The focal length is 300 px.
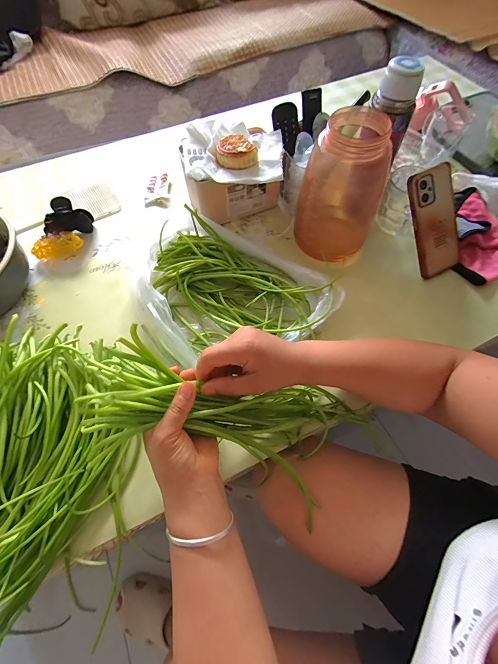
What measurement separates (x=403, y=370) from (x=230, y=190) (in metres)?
0.396

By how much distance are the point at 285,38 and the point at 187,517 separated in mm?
1510

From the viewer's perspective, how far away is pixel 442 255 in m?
0.493

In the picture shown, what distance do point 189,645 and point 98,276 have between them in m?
0.491

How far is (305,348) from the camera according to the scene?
1.114 ft

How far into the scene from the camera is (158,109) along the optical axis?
1028mm

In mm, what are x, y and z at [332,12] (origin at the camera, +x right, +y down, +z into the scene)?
(343, -1308, 1217)

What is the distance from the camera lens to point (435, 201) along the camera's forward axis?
46.0cm

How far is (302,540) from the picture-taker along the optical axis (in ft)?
1.154

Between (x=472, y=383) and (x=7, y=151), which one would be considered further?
(x=7, y=151)

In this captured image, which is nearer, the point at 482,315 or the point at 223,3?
the point at 482,315

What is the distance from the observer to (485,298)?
489mm

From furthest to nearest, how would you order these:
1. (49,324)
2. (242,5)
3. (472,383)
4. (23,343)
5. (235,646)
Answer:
(242,5) > (49,324) > (23,343) > (472,383) > (235,646)

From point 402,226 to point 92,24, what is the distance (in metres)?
1.524

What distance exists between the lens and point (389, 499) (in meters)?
0.354

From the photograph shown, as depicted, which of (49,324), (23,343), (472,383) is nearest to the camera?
(472,383)

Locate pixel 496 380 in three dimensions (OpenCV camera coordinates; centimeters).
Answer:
(25.2, 5.0, 30.2)

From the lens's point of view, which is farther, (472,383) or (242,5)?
(242,5)

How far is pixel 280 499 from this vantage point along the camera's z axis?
350 mm

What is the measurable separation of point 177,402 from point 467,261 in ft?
1.728

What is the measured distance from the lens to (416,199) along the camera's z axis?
1.470ft

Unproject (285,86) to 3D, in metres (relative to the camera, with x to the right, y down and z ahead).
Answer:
(0.145, -0.986, 1.196)

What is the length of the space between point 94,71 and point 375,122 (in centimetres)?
104.5
